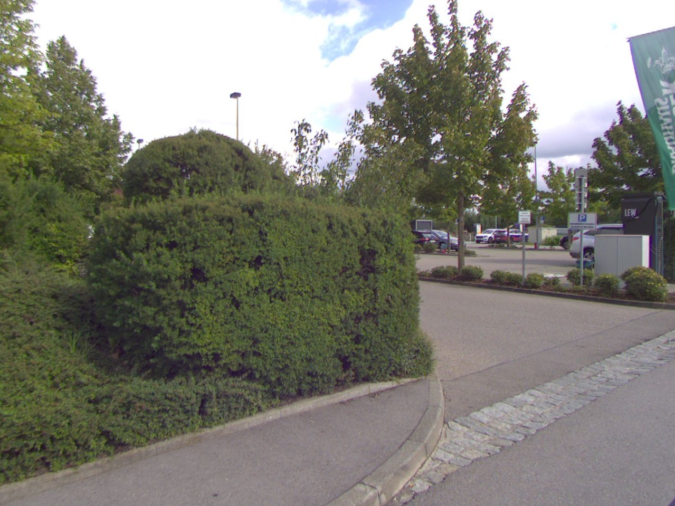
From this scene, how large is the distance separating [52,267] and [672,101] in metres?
15.0

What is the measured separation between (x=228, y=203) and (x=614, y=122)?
75.1 feet

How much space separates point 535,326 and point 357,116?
169 inches

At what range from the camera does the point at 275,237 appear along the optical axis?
373cm

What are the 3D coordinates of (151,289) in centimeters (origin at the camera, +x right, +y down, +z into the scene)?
(-118, 23, 323)

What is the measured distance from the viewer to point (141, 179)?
4.82 metres

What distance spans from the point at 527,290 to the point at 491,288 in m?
0.81

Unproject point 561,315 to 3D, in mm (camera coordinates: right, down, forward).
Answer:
(3820, 1029, 9584)

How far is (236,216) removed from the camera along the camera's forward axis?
142 inches

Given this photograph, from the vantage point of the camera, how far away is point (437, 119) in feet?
47.5

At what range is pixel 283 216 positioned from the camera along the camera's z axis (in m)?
3.77

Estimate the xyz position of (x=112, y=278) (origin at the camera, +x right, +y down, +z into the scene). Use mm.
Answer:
(-1481, 163, 3304)

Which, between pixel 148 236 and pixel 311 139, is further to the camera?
pixel 311 139

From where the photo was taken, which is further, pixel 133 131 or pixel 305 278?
pixel 133 131

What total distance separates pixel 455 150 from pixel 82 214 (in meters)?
9.17

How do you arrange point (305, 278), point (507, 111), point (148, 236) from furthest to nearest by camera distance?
point (507, 111), point (305, 278), point (148, 236)

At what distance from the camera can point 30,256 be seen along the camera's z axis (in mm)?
4502

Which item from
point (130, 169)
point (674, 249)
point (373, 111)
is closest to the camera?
point (130, 169)

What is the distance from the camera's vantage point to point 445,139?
1352 cm

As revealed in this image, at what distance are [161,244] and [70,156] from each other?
1850 cm

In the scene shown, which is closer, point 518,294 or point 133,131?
point 518,294

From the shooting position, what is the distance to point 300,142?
614cm

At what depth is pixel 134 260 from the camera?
10.6 feet
